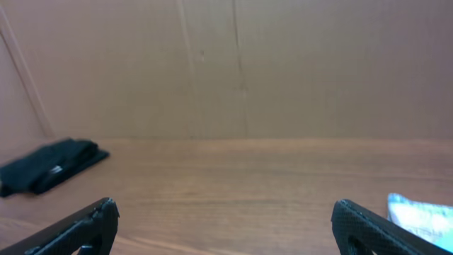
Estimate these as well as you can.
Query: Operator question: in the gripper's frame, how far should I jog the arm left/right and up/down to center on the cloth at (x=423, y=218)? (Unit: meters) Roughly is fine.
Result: The gripper should go 0.27 m to the right and 0.17 m down.
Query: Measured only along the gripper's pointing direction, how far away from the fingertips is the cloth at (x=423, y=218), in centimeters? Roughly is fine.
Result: Roughly 16 cm ahead of the tips.
